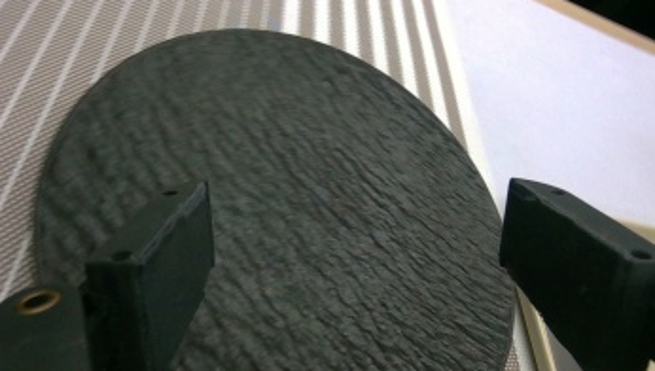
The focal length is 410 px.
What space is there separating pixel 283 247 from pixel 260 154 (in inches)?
1.91

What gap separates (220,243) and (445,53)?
0.256 m

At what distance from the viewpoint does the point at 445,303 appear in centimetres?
19.1

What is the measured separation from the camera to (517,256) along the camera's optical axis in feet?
0.308

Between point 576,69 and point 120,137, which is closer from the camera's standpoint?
point 120,137

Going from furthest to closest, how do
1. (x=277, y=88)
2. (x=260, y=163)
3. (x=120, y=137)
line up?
1. (x=277, y=88)
2. (x=260, y=163)
3. (x=120, y=137)

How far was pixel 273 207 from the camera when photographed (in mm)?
188

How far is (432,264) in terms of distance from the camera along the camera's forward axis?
0.201m

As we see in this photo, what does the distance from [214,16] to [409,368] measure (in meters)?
0.223

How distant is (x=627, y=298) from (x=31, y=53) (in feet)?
0.781

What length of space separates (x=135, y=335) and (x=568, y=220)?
0.079 m

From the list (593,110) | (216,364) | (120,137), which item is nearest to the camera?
(216,364)

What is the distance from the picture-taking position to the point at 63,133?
6.36 inches

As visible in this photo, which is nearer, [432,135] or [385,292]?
[385,292]

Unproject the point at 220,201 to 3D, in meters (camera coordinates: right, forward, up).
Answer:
(-0.047, 0.180, -0.007)

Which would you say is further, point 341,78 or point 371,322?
point 341,78

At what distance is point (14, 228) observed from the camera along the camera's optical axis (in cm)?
15.2

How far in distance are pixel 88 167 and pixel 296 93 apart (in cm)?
11.1

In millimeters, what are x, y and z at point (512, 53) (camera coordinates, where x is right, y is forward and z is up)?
(175, 386, 125)

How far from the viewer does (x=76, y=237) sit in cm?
14.1

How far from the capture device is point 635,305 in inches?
2.64

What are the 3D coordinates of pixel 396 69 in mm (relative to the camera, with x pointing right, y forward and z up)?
(51, 299, 85)

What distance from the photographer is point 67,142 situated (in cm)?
15.9
